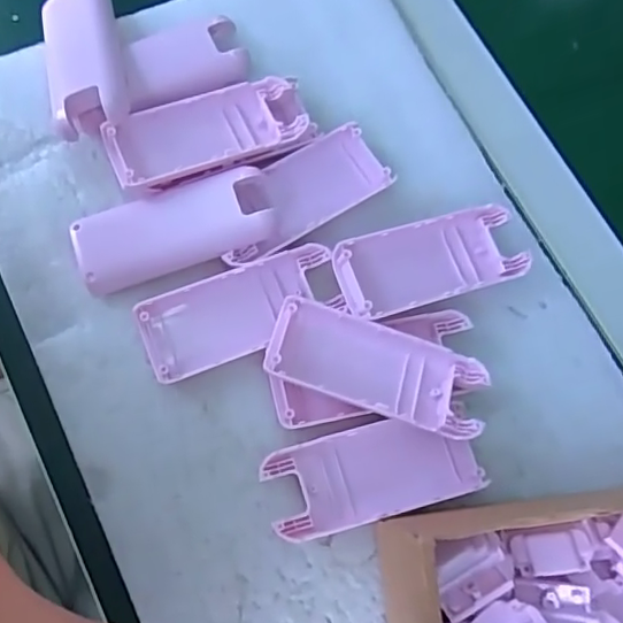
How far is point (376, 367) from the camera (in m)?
0.311
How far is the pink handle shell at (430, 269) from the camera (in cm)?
34.7
